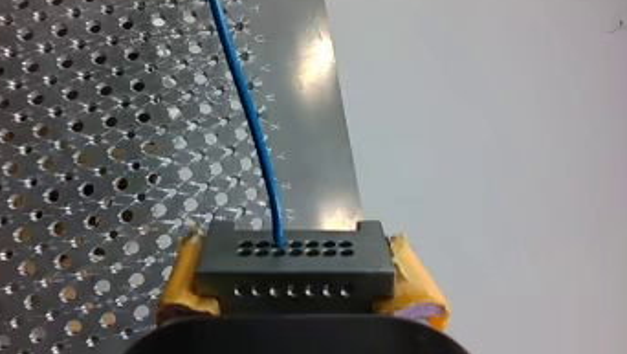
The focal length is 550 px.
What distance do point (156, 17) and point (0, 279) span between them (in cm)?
18.6

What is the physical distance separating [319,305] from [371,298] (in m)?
0.011

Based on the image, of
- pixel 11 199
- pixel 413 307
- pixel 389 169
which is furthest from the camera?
pixel 389 169

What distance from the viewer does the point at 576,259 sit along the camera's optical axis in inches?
17.83

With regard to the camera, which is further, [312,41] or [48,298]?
[312,41]

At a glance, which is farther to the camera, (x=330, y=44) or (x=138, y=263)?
(x=330, y=44)

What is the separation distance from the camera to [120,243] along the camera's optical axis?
1.098 ft

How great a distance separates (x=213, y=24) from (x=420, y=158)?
0.595 feet

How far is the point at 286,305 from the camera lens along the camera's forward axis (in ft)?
0.371

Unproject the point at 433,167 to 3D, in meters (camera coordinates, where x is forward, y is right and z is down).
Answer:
(0.424, 0.091, -0.007)

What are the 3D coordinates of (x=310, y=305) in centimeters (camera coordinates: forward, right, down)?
(11.3, -0.1, 2.6)

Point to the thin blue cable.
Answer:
(250, 109)

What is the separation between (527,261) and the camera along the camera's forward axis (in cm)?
44.0

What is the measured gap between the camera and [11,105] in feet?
1.068

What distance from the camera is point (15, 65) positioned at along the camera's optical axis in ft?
1.075

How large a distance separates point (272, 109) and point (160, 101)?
0.072 meters

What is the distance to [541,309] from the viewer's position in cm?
44.1

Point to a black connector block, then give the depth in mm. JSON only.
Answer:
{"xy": [294, 276], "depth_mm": 111}

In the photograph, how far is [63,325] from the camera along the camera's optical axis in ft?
1.061
